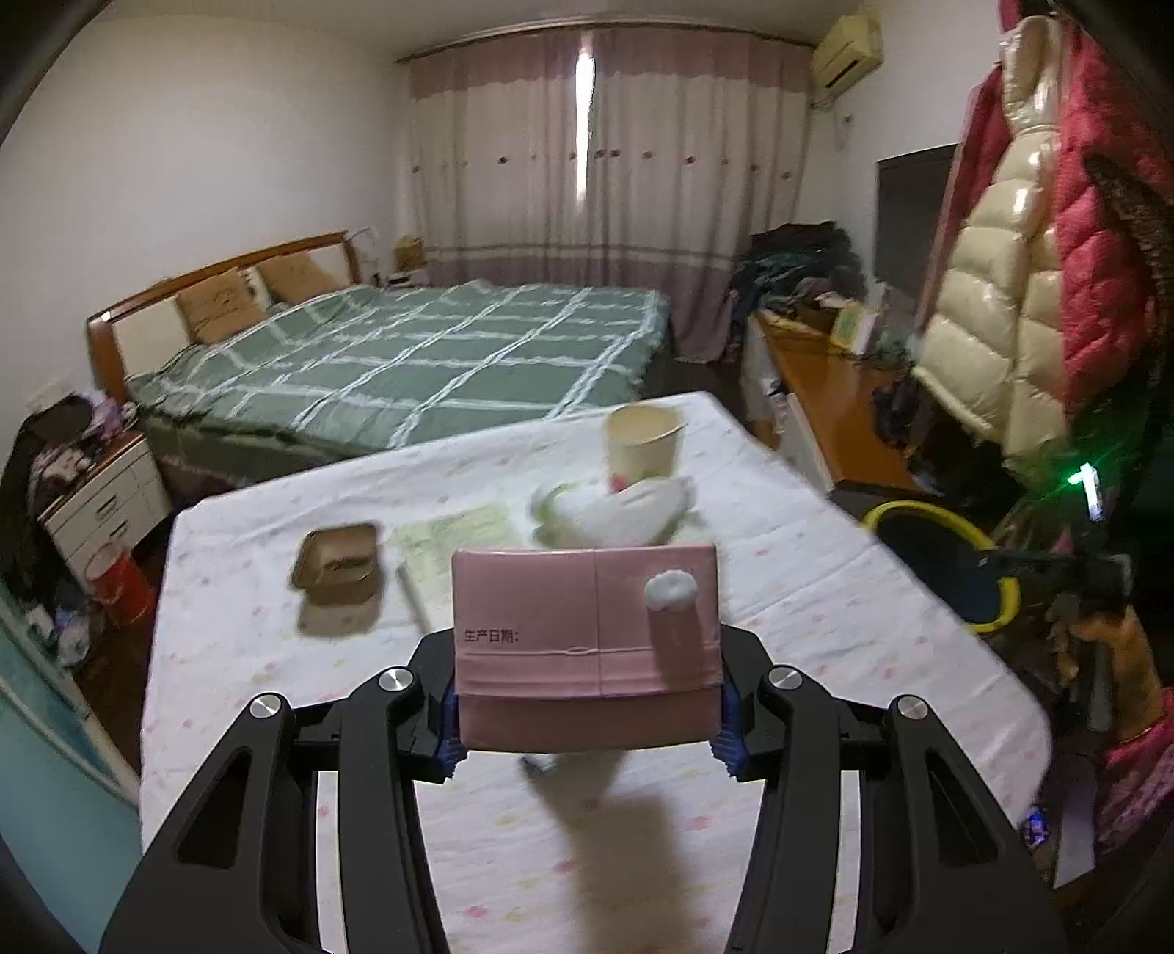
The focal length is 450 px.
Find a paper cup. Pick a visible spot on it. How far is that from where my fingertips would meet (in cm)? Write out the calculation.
Where the fingertips would meet: at (583, 601), depth ≈ 13.1 cm
Paper cup: at (642, 435), depth ≈ 34.7 cm
Ahead = object depth − fingertip depth = 34.7 − 13.1 = 21.6 cm
Right of the fingertips ≈ 4.5 cm
Down from the fingertips ≈ -7.2 cm
Total distance = √(ahead² + right² + down²) = √(21.6² + 4.5² + (-7.2)²) = 23.2 cm
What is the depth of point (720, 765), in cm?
20.4
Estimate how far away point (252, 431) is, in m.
0.998
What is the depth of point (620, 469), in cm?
35.3
